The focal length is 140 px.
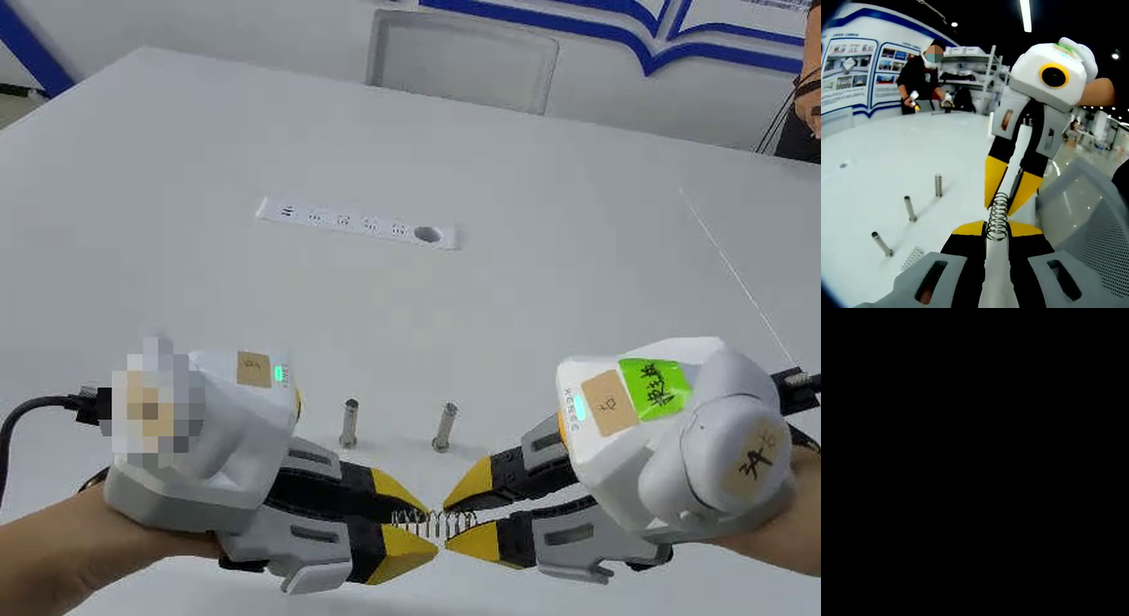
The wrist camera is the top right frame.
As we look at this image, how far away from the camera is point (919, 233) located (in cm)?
20.0

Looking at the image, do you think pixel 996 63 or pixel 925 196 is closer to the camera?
pixel 925 196

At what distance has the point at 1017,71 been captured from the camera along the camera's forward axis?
108 millimetres

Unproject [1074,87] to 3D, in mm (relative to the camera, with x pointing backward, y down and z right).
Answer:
(-89, -63, 88)

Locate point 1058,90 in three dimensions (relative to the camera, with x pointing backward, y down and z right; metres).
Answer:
(-0.100, -0.062, 0.076)

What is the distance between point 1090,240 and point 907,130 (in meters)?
0.884

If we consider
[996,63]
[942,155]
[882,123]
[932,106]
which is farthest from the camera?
[996,63]

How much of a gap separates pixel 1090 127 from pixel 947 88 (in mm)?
5617

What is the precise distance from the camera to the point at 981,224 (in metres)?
0.095

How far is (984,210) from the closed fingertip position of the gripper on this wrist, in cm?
17.5

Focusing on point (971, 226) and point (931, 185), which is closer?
point (971, 226)

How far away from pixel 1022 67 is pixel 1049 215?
29.7 centimetres

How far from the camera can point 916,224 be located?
21.7 cm

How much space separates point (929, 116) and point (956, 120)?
10.93 inches

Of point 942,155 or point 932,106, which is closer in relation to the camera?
point 942,155

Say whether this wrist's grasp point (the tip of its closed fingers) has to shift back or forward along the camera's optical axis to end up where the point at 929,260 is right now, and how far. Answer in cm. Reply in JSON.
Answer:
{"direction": "back", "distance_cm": 6.2}

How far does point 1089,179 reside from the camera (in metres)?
0.204

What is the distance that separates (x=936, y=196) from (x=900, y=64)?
258.6 centimetres

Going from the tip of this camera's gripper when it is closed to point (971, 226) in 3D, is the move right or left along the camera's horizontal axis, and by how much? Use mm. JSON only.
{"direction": "left", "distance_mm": 24}

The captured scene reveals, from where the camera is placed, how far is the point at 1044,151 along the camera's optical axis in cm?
12.1

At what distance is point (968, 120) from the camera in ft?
4.137

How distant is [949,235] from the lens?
209mm

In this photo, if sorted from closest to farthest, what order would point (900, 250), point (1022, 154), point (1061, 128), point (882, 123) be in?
point (1061, 128) → point (900, 250) → point (1022, 154) → point (882, 123)

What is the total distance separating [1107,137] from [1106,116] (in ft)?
2.962

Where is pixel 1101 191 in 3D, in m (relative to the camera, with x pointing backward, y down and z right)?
(-0.161, 0.068, 0.228)

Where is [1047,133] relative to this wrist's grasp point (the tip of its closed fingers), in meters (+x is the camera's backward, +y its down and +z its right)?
(-0.013, -0.084, 0.055)

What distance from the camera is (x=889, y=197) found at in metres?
0.260
